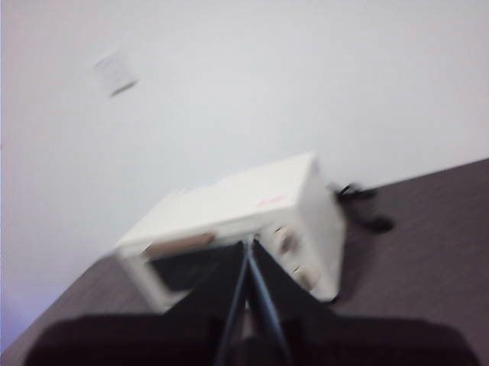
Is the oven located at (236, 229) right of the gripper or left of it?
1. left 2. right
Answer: 1.
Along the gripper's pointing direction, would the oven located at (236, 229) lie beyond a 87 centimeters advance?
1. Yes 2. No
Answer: 2.
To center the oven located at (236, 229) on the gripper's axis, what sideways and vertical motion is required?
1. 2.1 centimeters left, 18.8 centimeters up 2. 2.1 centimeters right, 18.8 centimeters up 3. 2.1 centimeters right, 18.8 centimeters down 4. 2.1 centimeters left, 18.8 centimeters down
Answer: 4.
